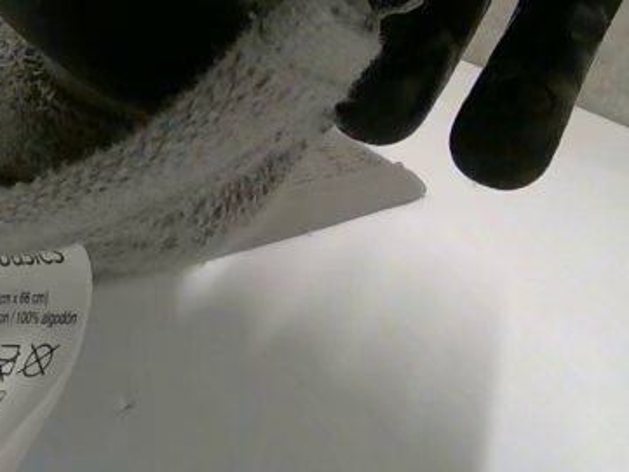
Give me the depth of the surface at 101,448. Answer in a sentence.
Relative to the camera, the surface at 101,448 sits at a depth of 0.152 m.
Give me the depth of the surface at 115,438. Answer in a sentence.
Relative to the camera, the surface at 115,438 sits at a depth of 0.156 m.
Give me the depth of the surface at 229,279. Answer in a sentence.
Relative to the camera, the surface at 229,279 sits at a depth of 0.216 m.
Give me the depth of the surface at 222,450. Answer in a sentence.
Relative to the camera, the surface at 222,450 sits at a depth of 0.163 m.
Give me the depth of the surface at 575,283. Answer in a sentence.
Relative to the camera, the surface at 575,283 sits at a depth of 0.297 m.
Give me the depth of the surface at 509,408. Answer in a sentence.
Relative to the camera, the surface at 509,408 sits at a depth of 0.211 m.
